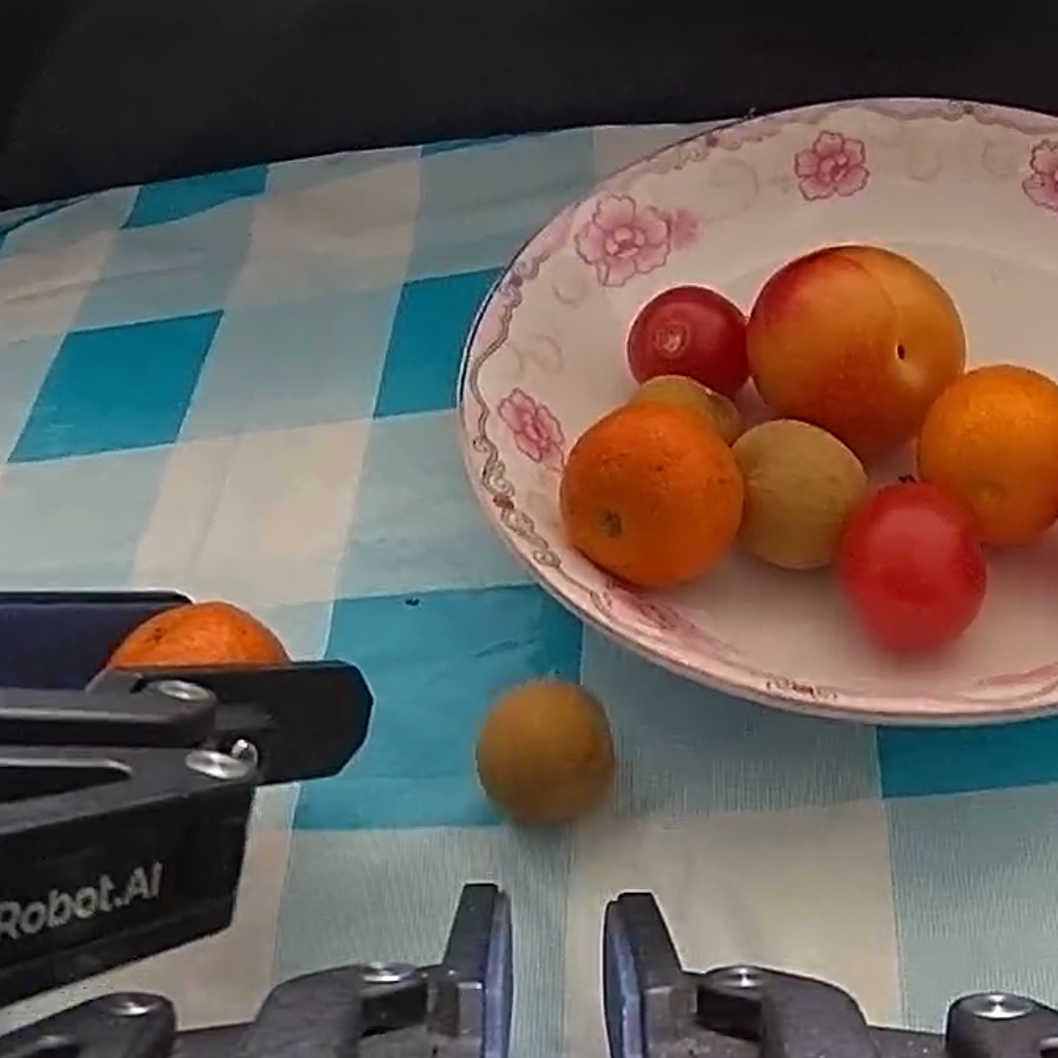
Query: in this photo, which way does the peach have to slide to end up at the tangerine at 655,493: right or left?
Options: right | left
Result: left
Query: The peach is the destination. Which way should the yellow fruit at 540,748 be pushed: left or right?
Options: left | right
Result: right
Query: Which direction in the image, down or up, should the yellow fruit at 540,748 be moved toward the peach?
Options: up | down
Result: up
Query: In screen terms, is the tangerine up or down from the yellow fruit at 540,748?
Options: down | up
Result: up
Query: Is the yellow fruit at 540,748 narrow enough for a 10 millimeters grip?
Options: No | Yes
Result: No
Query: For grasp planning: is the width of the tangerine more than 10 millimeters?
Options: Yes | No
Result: Yes
